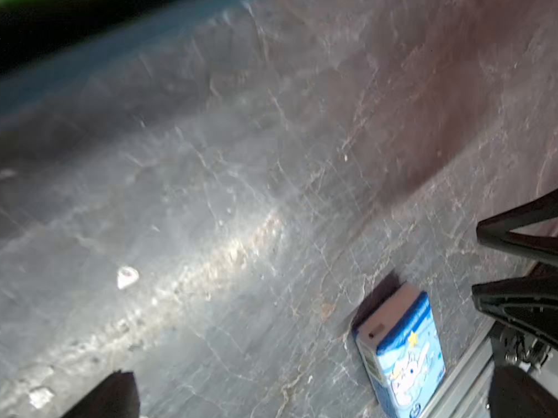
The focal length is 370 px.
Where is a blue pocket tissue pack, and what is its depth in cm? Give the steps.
Position in the image: (398, 341)
Edges: (385, 301), (425, 406)
Size in the image = √((425 − 385)² + (406 − 301)²) = 112 px
Actual size ≈ 7.5 cm
Distance from the camera = focal length × actual size ÷ size in the image = 370 × 7.5 ÷ 112 = 24.8 cm
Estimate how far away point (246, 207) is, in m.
0.18
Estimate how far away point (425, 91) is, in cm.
25.8
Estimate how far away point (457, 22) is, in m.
0.27
